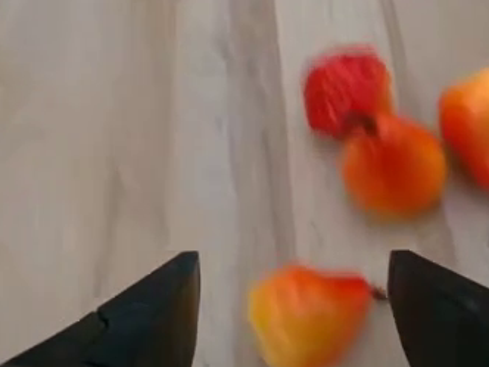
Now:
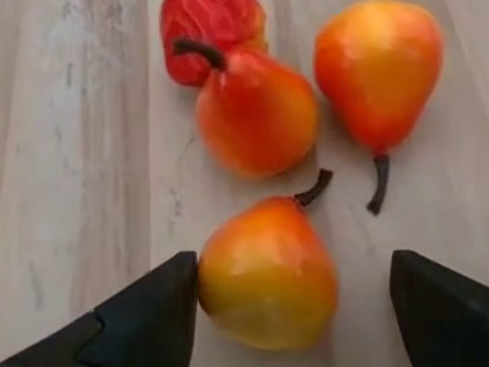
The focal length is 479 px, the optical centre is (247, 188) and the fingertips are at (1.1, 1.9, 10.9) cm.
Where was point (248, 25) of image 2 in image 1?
[380, 89]
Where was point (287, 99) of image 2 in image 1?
[422, 155]
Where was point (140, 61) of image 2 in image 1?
[278, 110]
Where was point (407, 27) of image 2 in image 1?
out of view
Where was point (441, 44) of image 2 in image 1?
out of view
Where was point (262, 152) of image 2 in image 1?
[399, 199]
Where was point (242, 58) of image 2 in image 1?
[387, 123]
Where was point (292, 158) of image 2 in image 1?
[424, 203]
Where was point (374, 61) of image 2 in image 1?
out of view
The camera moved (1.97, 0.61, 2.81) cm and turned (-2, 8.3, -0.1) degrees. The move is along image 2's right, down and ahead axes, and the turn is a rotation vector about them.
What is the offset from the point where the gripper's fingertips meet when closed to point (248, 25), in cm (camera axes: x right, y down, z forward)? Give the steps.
Match in image 1: (380, 89)
Lens distortion: small
Corrected for the turn = (380, 89) rotated by (2, -8.3, 0.1) degrees = (309, 75)
Shift in x = 309 - 248 = 61 px
Pixels from centre = 309 - 247 = 62 px
Depth = (focal length * move right - pixels from centre * move ahead) / shift = (479 * 1.97 - 62 * 2.81) / 61 = (943.63 - 174.22) / 61 = 769.41 / 61 = 12.6 cm
Right of the camera = (x - centre x) * depth / focal length = (248 - 247) * 12.6 / 479 = 0.0 cm
Down from the camera = (y - centre y) * depth / focal length = (25 - 188) * 12.6 / 479 = -4.3 cm
From the fingertips = (right, down, depth) - fingertips = (0.0, -4.3, 12.6) - (1.1, 1.9, 10.9) = (-1.1, -6.2, 1.7) cm
Between the fingers? no
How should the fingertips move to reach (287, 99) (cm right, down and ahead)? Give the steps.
Match in image 1: (422, 155)
Lens distortion: small
Corrected for the turn = (422, 155) rotated by (2, -8.3, 0.1) degrees = (347, 140)
Shift in x = 347 - 287 = 60 px
Pixels from centre = 347 - 247 = 100 px
Depth = (focal length * move right - pixels from centre * move ahead) / shift = (479 * 1.97 - 100 * 2.81) / 60 = (943.63 - 281) / 60 = 662.63 / 60 = 11.0 cm
Right of the camera = (x - centre x) * depth / focal length = (287 - 247) * 11.0 / 479 = 0.9 cm
Down from the camera = (y - centre y) * depth / focal length = (99 - 188) * 11.0 / 479 = -2.0 cm
From the fingertips = (right, down, depth) - fingertips = (0.9, -2.0, 11.0) - (1.1, 1.9, 10.9) = (-0.2, -3.9, 0.1) cm
Between the fingers? no
